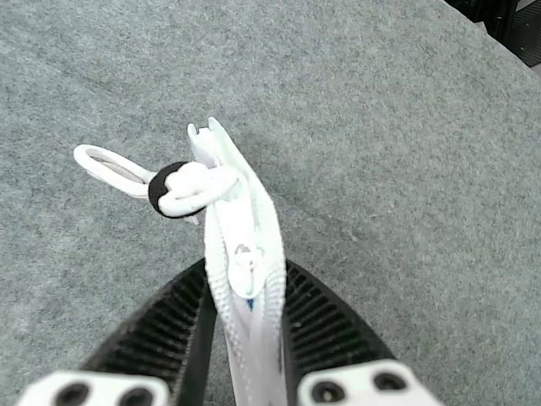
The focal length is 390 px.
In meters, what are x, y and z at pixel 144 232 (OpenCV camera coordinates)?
(-0.097, 0.023, 0.298)

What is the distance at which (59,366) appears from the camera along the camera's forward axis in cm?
26.9

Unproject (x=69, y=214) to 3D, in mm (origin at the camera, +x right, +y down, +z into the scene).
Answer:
(-147, 9, 282)

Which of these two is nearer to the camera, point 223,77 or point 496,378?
point 223,77

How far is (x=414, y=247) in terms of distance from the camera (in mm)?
382

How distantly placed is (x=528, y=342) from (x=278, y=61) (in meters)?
0.389

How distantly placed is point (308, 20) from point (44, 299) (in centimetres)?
32.4

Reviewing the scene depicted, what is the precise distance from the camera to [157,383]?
7.5 cm

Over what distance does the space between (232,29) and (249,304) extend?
29.3 cm

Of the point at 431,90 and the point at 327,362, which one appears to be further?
the point at 431,90

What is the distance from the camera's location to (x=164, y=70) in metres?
0.317

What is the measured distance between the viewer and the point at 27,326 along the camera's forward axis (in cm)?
26.6

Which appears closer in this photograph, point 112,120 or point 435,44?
point 112,120

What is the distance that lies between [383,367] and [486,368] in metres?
0.392

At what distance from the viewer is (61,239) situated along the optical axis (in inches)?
10.96

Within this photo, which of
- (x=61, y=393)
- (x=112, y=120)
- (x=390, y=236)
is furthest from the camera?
(x=390, y=236)

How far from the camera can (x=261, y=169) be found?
33.6 centimetres

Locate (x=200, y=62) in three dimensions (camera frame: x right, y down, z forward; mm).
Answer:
(-60, -119, 328)

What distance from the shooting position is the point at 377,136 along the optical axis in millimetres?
382

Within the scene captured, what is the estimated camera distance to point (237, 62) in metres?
0.340

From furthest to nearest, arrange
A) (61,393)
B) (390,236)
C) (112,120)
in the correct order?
(390,236)
(112,120)
(61,393)

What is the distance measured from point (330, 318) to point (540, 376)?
447 millimetres

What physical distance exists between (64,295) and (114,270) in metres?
0.036
